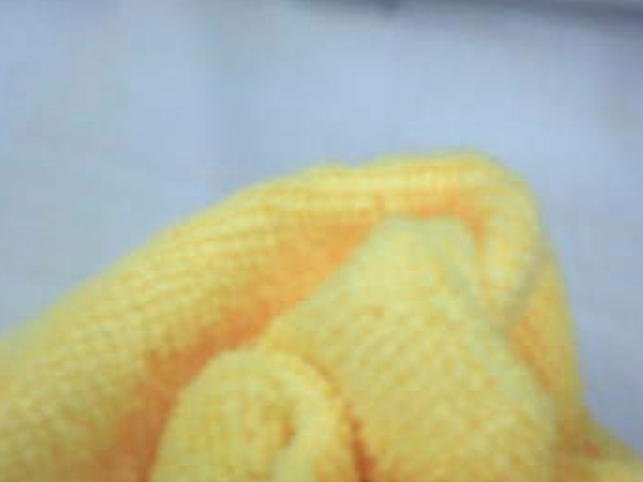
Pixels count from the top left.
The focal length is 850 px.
Distance from camera: which is greater, the point at (x=339, y=454) or the point at (x=428, y=167)?
the point at (x=428, y=167)
Distance from camera: which is greater, the point at (x=471, y=165) or the point at (x=442, y=389)?
the point at (x=471, y=165)
Tell me the distance from the camera to the point at (x=70, y=329). (Unit: m)
0.100 m
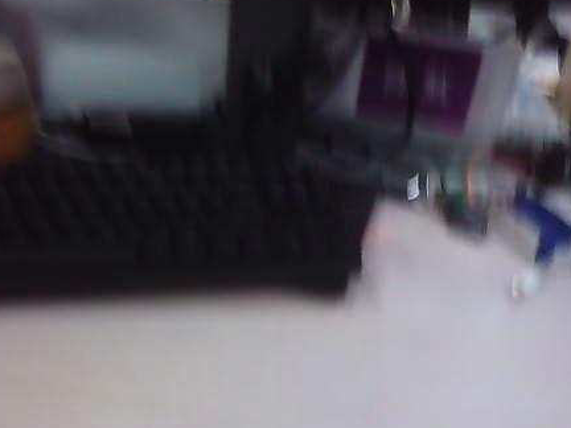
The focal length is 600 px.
Distance from camera: which is greater, the point at (x=485, y=255) or the point at (x=339, y=246)?
the point at (x=485, y=255)
Distance from camera: which is greater, the point at (x=48, y=4) or the point at (x=27, y=89)?
the point at (x=48, y=4)
Tell me the distance from the camera to the point at (x=298, y=135). (Unit: m)
0.587 m
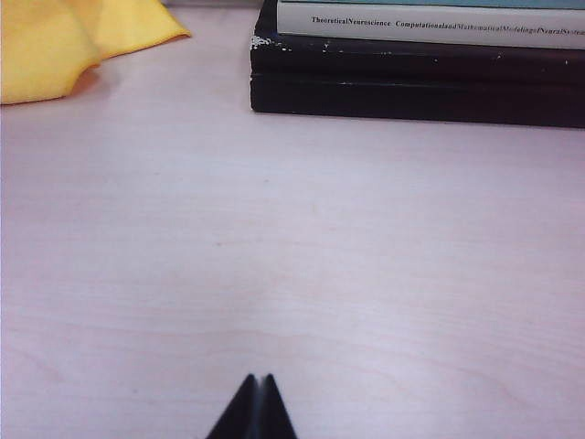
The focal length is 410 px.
Distance from camera: which is greater, the point at (x=155, y=392) or the point at (x=61, y=294)?
the point at (x=61, y=294)
Distance from camera: which is greater, the point at (x=4, y=303) or the point at (x=109, y=18)?
the point at (x=109, y=18)
Tell me the distance from the camera to the point at (x=101, y=170). (Unit: m)
0.282 m
